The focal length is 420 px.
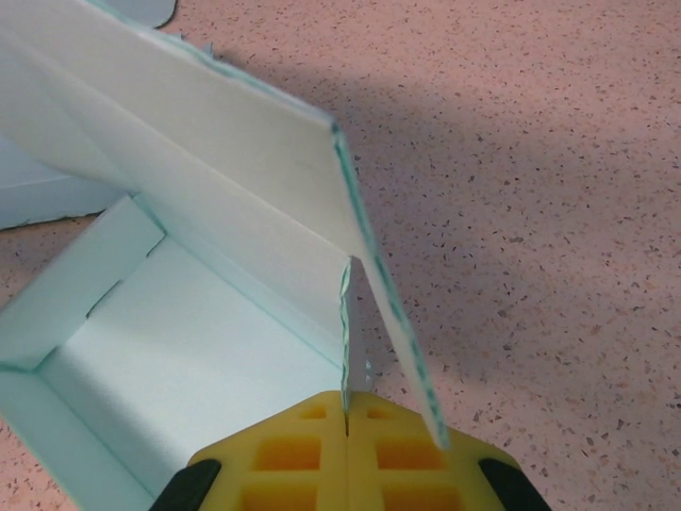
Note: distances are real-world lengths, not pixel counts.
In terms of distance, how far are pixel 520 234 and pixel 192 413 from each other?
19.6 centimetres

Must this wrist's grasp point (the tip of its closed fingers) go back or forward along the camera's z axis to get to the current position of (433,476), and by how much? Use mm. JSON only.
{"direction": "back", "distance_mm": 35}

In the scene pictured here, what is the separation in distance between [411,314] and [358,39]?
0.225 m

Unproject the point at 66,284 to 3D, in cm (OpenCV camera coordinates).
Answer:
(-13.7, 1.2, 20.6)

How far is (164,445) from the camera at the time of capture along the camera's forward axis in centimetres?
19.9

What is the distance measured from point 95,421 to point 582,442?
229 mm

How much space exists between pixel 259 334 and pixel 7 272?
17.8 cm

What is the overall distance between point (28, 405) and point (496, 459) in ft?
0.704

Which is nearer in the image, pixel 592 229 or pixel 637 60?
pixel 592 229

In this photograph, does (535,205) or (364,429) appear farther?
(535,205)

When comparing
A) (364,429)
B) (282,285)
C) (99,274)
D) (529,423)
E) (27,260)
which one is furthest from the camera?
(27,260)

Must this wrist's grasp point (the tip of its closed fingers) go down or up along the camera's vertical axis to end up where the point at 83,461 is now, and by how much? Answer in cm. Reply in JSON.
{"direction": "down", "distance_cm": 5.5}

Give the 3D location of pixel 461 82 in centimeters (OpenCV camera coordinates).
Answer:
(8.2, -12.3, 28.6)

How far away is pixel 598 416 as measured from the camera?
0.603 ft

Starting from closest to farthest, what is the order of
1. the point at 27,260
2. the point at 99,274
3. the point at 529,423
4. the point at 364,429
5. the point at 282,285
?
the point at 364,429 < the point at 282,285 < the point at 529,423 < the point at 99,274 < the point at 27,260

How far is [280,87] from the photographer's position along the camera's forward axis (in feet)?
1.002

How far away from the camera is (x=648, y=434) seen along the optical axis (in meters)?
0.178

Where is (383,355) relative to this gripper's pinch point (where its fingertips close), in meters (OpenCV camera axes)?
(0.019, 0.013, 0.115)

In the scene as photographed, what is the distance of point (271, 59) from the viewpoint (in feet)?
1.059

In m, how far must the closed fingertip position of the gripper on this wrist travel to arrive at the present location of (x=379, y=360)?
0.117

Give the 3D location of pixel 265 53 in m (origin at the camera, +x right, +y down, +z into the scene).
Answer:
(-0.061, -0.163, 0.327)

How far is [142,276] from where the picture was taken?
236 millimetres

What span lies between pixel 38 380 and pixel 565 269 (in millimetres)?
279

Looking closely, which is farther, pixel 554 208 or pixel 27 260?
pixel 27 260

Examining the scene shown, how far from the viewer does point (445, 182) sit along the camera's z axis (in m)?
0.251

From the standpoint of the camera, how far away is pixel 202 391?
209 millimetres

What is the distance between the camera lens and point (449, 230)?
236mm
